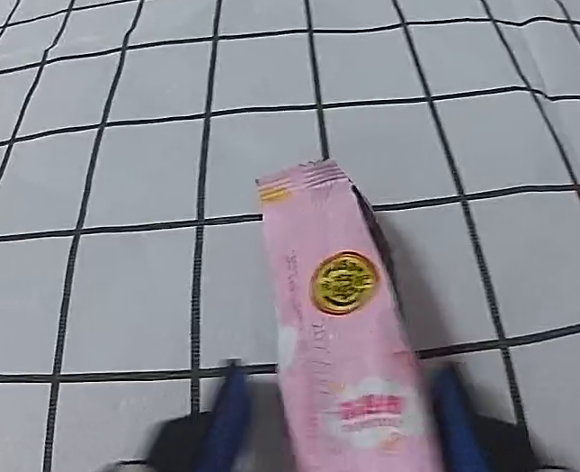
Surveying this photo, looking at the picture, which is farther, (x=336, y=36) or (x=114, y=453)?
(x=336, y=36)

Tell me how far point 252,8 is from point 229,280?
5.41 inches

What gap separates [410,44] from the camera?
20.7 centimetres

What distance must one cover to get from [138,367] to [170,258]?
3.3 cm

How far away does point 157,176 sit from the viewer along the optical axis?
0.564ft

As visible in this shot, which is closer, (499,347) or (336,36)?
(499,347)

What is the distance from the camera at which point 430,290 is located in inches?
5.57

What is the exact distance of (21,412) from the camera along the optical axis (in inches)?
5.03

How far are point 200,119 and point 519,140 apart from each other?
0.109 meters

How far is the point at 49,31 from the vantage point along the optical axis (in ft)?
0.768

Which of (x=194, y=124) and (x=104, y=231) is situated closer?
(x=104, y=231)

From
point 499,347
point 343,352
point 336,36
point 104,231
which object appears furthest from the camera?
point 336,36

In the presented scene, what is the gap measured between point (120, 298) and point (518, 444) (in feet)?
0.351

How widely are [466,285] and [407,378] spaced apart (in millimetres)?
50

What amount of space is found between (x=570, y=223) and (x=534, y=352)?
4.6 cm

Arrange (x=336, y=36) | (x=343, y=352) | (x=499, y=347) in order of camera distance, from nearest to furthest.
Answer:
(x=343, y=352), (x=499, y=347), (x=336, y=36)

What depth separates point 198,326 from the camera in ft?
0.460

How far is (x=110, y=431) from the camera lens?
12.4 centimetres

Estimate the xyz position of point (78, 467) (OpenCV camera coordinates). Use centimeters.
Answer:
(-5.2, 5.5, 11.9)

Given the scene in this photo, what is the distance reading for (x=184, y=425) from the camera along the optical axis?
0.094 m

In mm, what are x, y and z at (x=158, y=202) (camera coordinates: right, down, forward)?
(-40, -10, 166)

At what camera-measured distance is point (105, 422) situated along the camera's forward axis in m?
0.126

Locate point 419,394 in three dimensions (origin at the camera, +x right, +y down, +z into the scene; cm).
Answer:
(2.4, 3.0, 9.9)
